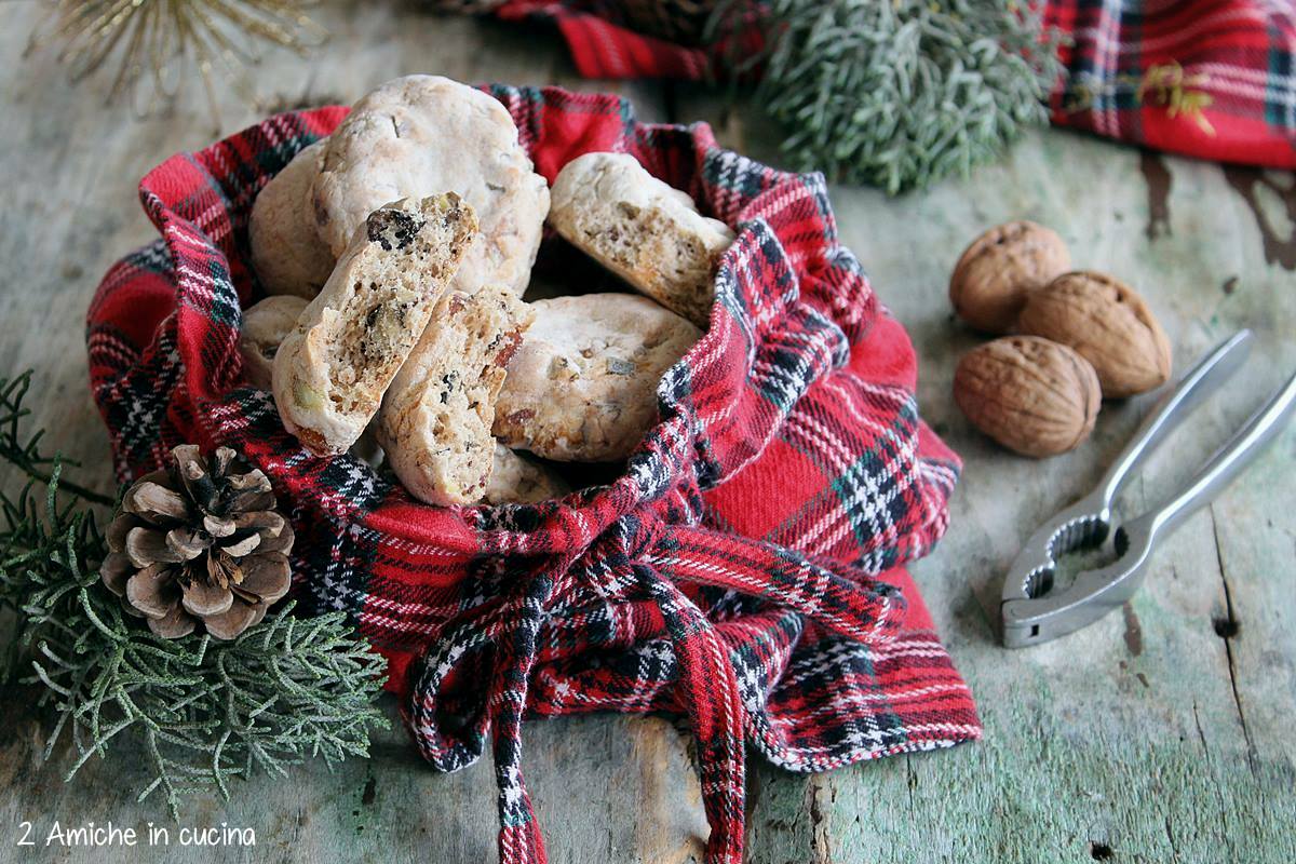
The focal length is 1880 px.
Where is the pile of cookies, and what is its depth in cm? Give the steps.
Location: (455, 305)
Opposite edges: (253, 254), (696, 339)
Size in the image = sqrt((696 - 253)^2 + (339 - 254)^2) = 451 px
Physical size ≈ 11.8 cm
Distance from the camera = focal length * physical size / size in the image = 1880 * 11.8 / 451 = 49.2 cm
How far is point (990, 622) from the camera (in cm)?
56.4
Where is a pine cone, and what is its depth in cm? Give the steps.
Location: (199, 545)
Opposite edges: (134, 612), (264, 475)
Size in the image = sqrt((264 - 134)^2 + (612 - 475)^2) = 189 px
Physical size ≈ 4.6 cm
Distance from the camera = focal length * physical size / size in the image = 1880 * 4.6 / 189 = 45.8 cm
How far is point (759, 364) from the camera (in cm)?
51.7
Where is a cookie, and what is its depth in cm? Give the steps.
Location: (368, 319)
Opposite edges: (296, 433), (451, 192)
Size in the image = sqrt((451 - 296)^2 + (433 - 192)^2) = 287 px
Physical size ≈ 6.9 cm
Distance from the camera = focal length * physical size / size in the image = 1880 * 6.9 / 287 = 45.2 cm
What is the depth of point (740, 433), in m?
0.499
